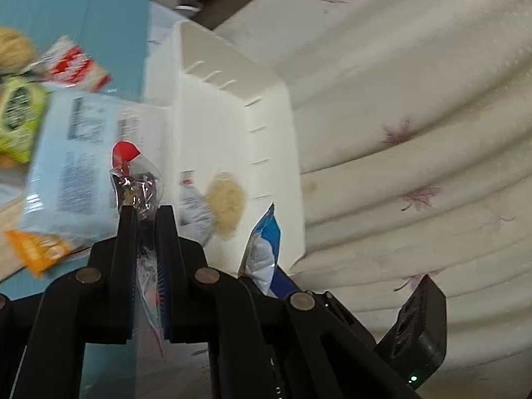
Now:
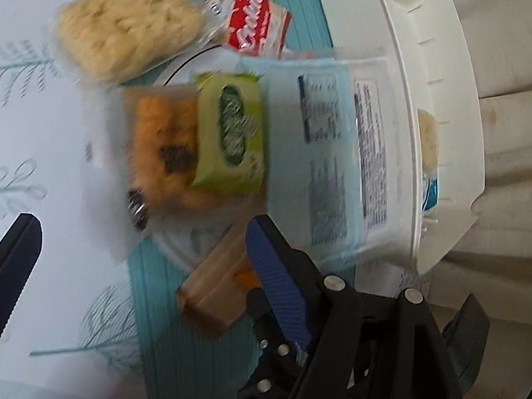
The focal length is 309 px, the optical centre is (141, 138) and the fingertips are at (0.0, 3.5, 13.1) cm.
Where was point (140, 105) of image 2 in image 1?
out of view
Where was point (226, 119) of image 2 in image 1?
[14, 103]
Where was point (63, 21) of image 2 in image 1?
out of view
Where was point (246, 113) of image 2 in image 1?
[31, 106]
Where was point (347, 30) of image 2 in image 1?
[153, 93]
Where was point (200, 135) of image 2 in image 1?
out of view
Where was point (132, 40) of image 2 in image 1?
out of view
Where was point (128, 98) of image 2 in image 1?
out of view
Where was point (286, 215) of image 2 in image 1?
[41, 182]
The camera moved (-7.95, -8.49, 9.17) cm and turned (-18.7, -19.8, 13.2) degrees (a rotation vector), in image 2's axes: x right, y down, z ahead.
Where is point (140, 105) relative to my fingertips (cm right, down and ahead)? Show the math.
In image 1: out of view, so can't triangulate
Estimated depth ≈ 17.0 cm
Right of the camera = (x - centre x) × depth / focal length = (140 - 141) × 17.0 / 309 = -0.1 cm
Down from the camera = (y - centre y) × depth / focal length = (105 - 138) × 17.0 / 309 = -1.8 cm
From the fingertips = (right, down, depth) - fingertips = (-0.1, -1.8, 17.0) - (0.0, 3.5, 13.1) = (-0.1, -5.3, 3.9) cm
If I closed now, would that point be between the fingertips? no
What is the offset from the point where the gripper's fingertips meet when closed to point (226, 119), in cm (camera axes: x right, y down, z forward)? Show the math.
In image 1: (14, 103)
Lens distortion: too large to triangulate
Estimated depth ≈ 15.7 cm
Right of the camera ≈ 4.5 cm
Down from the camera ≈ -1.0 cm
From the fingertips = (right, down, depth) - fingertips = (4.5, -1.0, 15.7) - (0.0, 3.5, 13.1) = (4.5, -4.5, 2.6) cm
If I closed now, would that point be between the fingertips? no
